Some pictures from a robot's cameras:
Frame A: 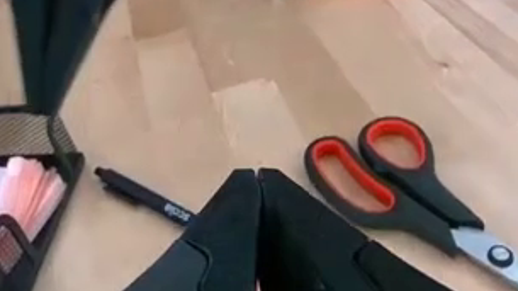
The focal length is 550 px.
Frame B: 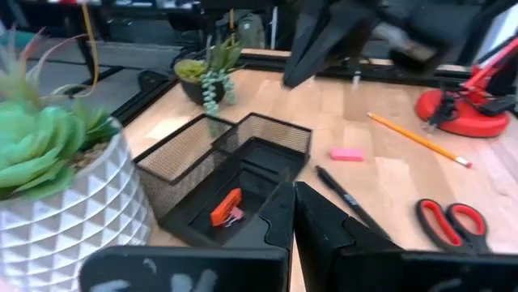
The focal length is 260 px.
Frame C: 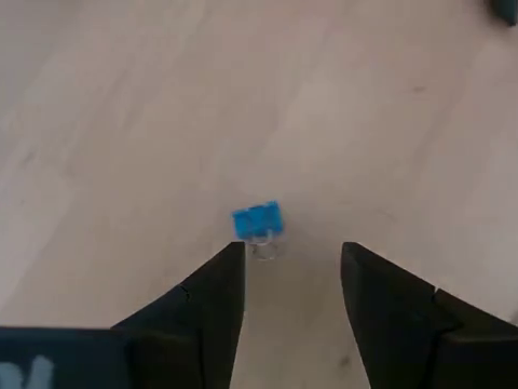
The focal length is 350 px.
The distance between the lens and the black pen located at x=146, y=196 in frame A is 32.3 cm.
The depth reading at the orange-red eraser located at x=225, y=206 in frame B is 29.4 cm.
